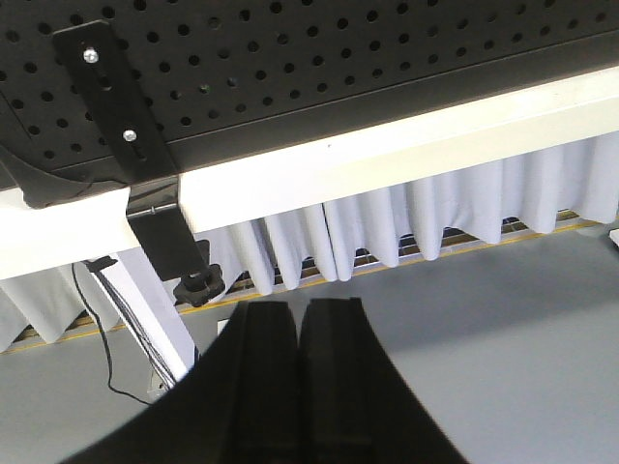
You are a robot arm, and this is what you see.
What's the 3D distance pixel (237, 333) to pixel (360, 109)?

224 mm

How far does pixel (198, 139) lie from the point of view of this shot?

292 mm

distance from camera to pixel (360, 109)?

294 mm

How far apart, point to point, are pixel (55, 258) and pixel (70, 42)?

132 mm

